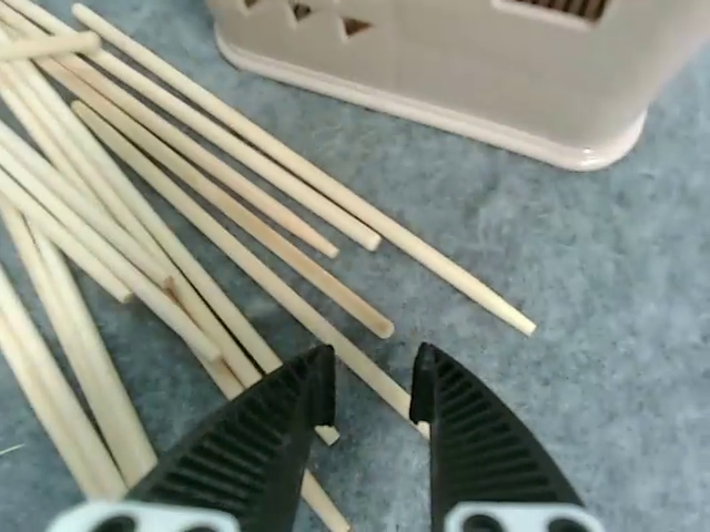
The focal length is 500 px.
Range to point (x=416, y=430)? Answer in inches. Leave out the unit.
5
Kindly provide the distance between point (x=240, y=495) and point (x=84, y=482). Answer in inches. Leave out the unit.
3
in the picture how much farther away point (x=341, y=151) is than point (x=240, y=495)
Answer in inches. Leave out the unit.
3
